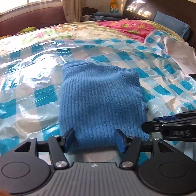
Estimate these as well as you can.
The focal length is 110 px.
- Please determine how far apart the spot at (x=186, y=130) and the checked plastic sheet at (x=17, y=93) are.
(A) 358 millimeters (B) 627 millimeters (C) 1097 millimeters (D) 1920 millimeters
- A
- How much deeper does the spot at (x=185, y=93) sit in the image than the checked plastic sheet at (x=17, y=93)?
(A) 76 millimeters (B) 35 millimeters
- A
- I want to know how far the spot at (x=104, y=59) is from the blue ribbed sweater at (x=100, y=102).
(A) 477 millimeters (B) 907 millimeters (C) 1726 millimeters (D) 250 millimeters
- D
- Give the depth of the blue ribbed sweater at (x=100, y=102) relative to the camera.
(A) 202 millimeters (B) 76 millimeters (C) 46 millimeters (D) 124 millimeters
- A
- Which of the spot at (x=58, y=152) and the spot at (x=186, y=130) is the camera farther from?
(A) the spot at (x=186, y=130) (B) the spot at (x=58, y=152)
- A
